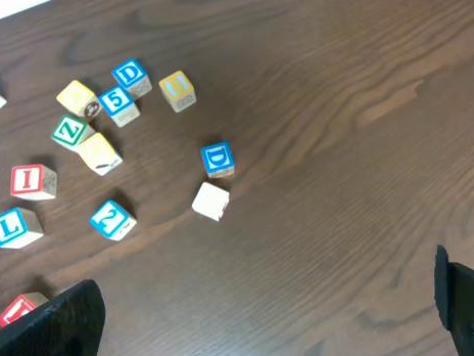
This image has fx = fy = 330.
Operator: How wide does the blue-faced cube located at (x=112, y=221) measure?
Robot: Around 39 mm.
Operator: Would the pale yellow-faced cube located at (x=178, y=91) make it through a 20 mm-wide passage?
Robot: No.
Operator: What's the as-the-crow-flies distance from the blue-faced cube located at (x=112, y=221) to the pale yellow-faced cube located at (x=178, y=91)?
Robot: Around 165 mm.
